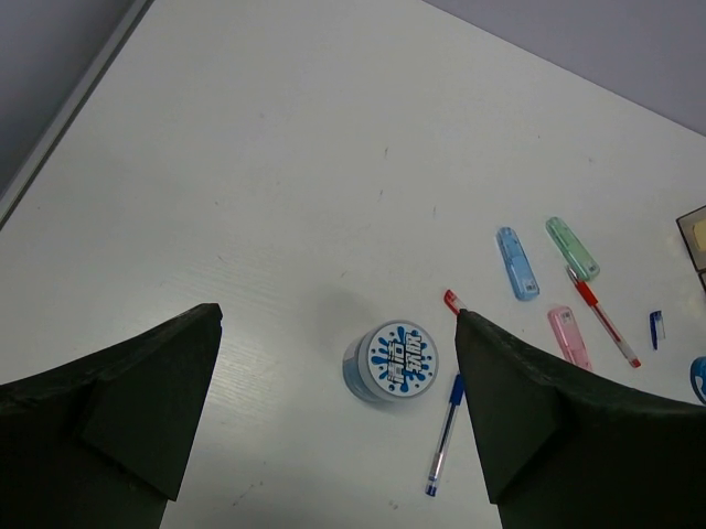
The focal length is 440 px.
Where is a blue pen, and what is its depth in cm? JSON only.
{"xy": [445, 441], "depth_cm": 40.2}
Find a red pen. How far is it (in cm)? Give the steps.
Location: (581, 287)
Opposite edges: (567, 266), (637, 366)
Apparent span = √((637 - 567)² + (366 - 266)²) = 122 px
Physical span ≈ 13.5 cm
Depth = focal length · physical span / apparent span = 440 · 13.5 / 122 = 48.7 cm
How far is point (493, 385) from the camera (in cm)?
10.8
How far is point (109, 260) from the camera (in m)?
0.373
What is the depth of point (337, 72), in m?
0.507
